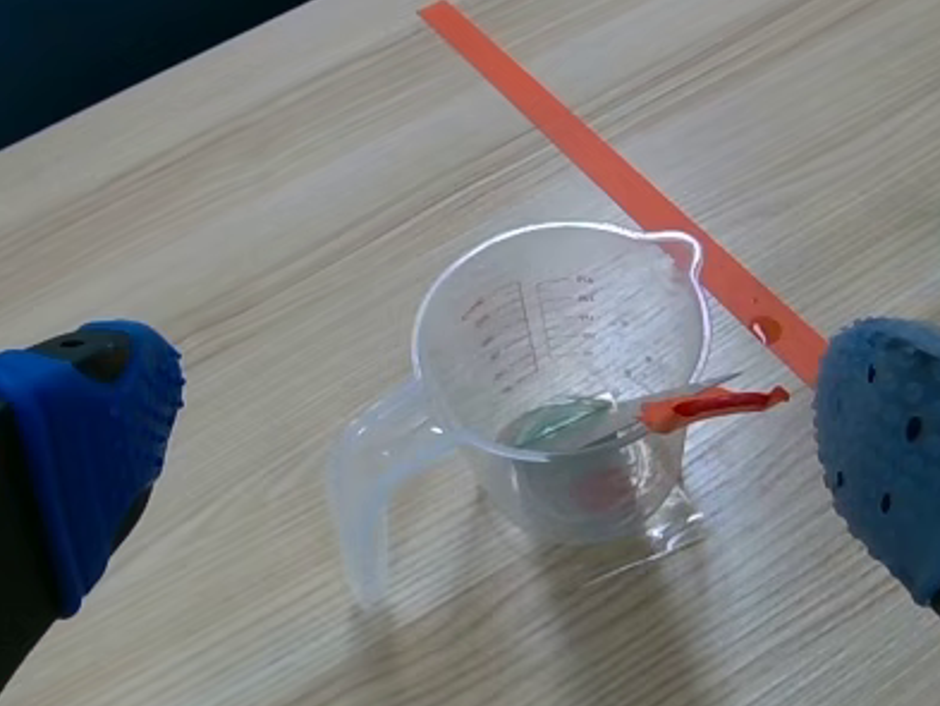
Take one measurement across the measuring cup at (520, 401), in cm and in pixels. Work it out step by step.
Actual span ≈ 11.0 cm
Edge pixels: (481, 246), (557, 543)
Span in the image = √((557 − 481)² + (543 − 246)²) = 307 px
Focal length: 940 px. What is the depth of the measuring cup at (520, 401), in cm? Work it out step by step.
Depth = focal length × actual span / span in the image = 940 × 11.0 / 307 = 33.7 cm
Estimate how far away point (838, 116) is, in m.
0.448
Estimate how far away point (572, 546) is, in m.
0.341
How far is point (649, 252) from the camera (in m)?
0.307
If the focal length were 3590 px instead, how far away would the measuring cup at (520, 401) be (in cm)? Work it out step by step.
Depth = focal length × actual span / span in the image = 3590 × 11.0 / 307 = 128.6 cm
